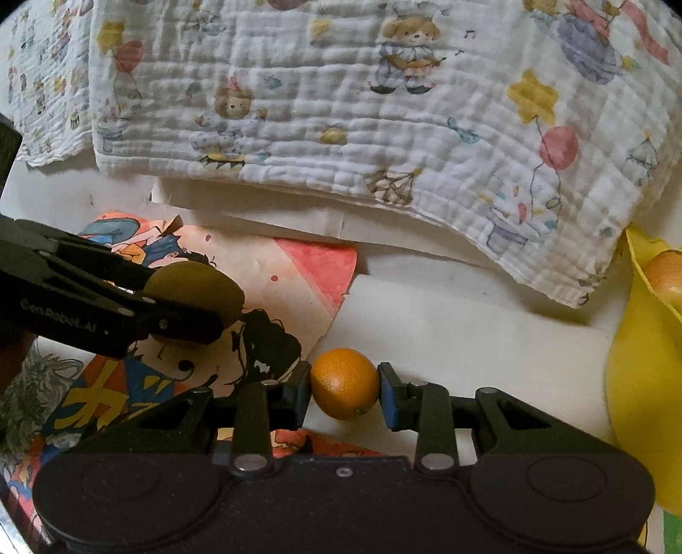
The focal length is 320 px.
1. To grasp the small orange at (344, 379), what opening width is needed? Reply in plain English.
For the small orange at (344, 379), the width is 1 in.
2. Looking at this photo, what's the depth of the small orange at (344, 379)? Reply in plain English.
The photo places the small orange at (344, 379) at a depth of 5 in.
